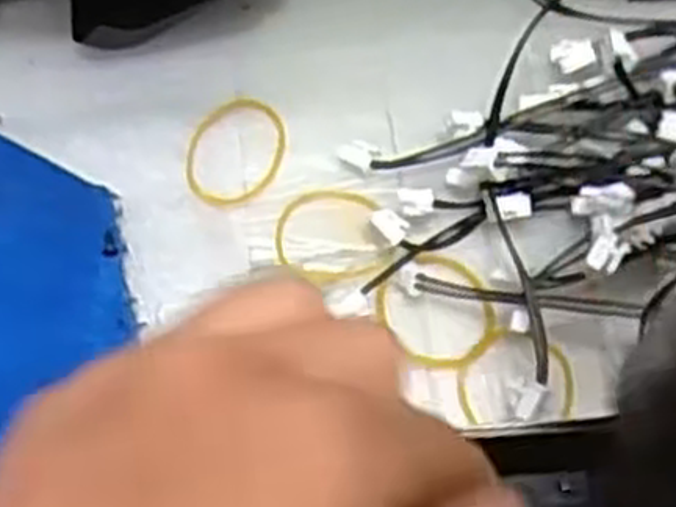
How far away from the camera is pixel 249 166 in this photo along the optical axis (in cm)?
31.5

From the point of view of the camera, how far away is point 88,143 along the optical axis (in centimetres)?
31.6

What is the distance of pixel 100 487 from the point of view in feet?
0.590

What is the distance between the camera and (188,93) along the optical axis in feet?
1.076

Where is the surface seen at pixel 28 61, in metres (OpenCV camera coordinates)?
(-0.088, -0.055, 0.331)

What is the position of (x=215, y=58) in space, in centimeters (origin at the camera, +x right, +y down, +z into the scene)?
(-3.5, -5.6, 33.3)

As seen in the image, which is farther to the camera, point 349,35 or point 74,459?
point 349,35

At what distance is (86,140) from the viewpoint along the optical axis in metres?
0.317

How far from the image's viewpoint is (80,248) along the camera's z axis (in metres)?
0.298

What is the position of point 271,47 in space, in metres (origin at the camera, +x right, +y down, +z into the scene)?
(-0.019, -0.059, 0.335)

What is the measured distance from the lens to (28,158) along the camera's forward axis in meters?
0.302

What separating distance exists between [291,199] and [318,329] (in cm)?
10.6

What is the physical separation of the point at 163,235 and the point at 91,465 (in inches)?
5.03

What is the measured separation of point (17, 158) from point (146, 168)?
0.034 m

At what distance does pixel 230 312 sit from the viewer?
0.679ft

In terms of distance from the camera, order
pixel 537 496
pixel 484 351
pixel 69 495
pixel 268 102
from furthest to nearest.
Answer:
1. pixel 268 102
2. pixel 484 351
3. pixel 537 496
4. pixel 69 495

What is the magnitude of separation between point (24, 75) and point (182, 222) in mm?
67

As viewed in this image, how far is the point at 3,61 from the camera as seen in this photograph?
330 mm

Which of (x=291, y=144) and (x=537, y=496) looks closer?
(x=537, y=496)

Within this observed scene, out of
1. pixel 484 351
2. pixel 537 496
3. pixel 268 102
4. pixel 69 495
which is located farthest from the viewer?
pixel 268 102

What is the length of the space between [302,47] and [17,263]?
0.102 m

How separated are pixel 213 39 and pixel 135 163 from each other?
0.047m

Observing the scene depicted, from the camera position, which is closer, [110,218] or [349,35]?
[110,218]
